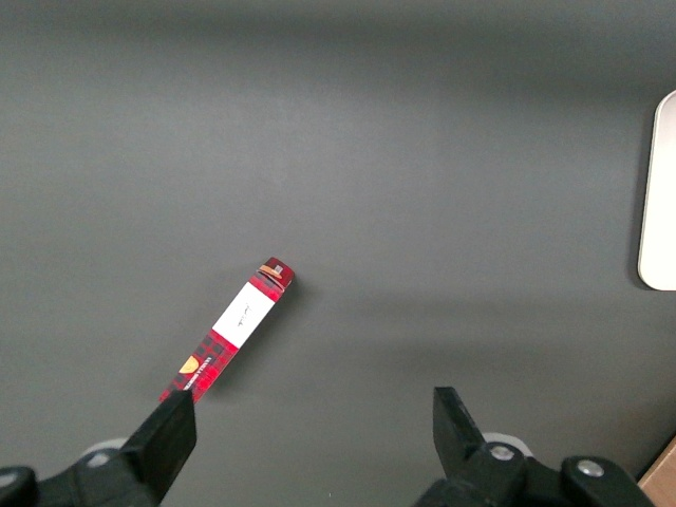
Tell me the distance from the viewpoint to the spot at pixel 640,23. Answer in centimetres.
51.2

Tell me the distance from the viewpoint to the spot at pixel 634,373. Answer in centimetres.
57.7

Tell me the distance from the viewpoint to the spot at pixel 429,54. Answer in centimetres.
51.7

Tell me the distance from the viewpoint to the spot at pixel 105,220. Answer in centimetres.
54.5

